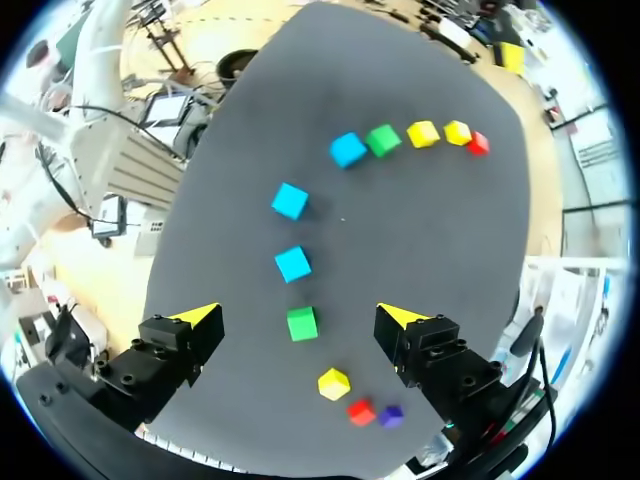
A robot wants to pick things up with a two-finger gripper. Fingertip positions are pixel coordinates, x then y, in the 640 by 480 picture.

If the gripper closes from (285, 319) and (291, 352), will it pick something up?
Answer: No

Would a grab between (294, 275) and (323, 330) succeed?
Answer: No

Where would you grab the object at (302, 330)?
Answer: [[282, 324], [323, 316]]

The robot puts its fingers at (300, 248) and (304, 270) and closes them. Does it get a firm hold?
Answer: No

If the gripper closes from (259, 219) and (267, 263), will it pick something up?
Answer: No

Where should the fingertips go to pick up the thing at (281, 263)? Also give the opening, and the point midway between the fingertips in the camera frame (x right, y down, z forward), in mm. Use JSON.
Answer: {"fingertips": [[273, 271], [313, 253]], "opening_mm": 52, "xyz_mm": [-14, 34, 245]}

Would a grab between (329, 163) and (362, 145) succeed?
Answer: Yes

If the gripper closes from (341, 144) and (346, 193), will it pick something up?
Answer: No

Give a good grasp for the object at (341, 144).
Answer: [[346, 131], [348, 177]]

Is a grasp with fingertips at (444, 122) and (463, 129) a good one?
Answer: Yes

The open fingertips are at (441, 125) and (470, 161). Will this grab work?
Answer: No

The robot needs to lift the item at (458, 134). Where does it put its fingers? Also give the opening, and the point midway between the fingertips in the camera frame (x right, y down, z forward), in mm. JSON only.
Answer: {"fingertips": [[446, 118], [467, 149]], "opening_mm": 63, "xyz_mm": [258, -169, 262]}

